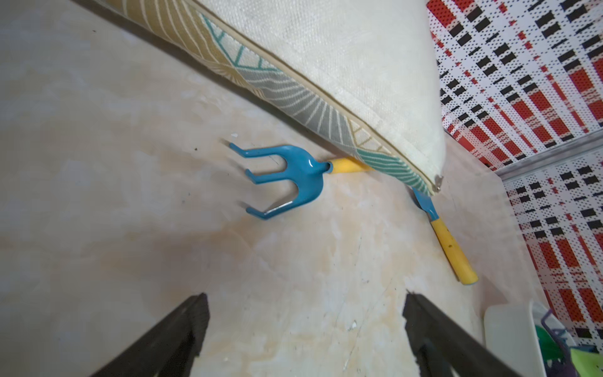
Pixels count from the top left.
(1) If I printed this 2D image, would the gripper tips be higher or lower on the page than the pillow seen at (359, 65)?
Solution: The gripper tips are lower in the 2D image.
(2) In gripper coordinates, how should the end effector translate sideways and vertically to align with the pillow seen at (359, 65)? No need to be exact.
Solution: The alignment correction needed for the pillow seen at (359, 65) in gripper coordinates is 4 centimetres right and 9 centimetres up.
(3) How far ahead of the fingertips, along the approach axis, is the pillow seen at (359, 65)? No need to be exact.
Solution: 12 centimetres from the fingertips.
